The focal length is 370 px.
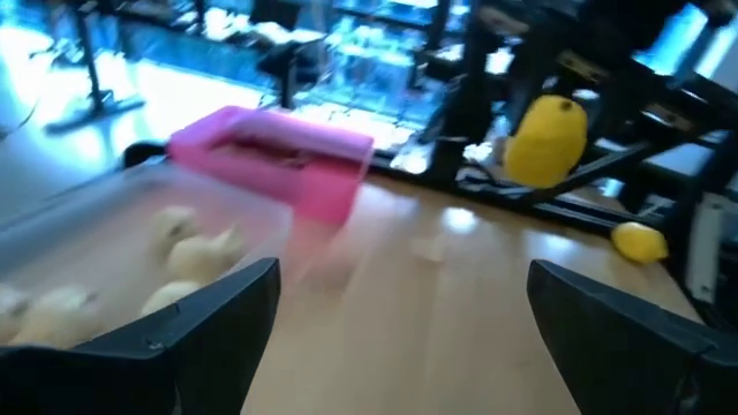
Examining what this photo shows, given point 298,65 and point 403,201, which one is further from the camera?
point 298,65

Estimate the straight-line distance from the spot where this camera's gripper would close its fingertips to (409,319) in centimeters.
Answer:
28.0

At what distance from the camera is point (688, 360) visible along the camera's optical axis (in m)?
0.060

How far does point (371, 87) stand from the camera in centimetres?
321.4

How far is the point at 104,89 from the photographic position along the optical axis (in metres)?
2.659

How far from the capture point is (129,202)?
1.357 feet

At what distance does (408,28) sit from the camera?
2.965 meters

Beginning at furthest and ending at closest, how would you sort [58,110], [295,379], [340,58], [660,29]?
1. [340,58]
2. [58,110]
3. [295,379]
4. [660,29]

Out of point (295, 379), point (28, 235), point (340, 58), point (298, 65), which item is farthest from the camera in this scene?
point (340, 58)

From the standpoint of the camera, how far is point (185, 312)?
7.1cm

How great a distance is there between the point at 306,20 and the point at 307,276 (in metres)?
2.432

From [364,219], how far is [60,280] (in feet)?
1.080

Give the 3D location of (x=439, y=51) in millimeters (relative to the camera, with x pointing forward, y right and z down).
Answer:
(878, 159, -377)

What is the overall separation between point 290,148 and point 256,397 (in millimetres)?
392

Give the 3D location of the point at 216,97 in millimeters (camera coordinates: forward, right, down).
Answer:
(3261, -1370, -998)

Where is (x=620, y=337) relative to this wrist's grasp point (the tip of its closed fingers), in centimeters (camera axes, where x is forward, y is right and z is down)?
(-3.5, 4.0, 0.6)

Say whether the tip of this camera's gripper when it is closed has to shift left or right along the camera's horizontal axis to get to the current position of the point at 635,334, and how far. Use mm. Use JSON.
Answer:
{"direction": "right", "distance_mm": 40}

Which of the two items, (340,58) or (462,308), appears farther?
(340,58)

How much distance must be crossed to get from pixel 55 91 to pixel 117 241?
3.231 m

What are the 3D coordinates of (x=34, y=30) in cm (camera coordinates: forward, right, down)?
(300.1, -274.0, -146.3)

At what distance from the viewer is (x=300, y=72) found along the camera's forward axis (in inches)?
91.08

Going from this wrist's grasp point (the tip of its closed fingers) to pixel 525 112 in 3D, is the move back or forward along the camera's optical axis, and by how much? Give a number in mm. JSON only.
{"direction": "forward", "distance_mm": 145}

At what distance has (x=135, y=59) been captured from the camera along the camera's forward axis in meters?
3.544

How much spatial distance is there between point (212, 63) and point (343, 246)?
358.6 centimetres

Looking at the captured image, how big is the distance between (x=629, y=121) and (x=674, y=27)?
0.063 m

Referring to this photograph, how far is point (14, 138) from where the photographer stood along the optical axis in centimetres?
209.2

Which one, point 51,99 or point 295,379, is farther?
point 51,99
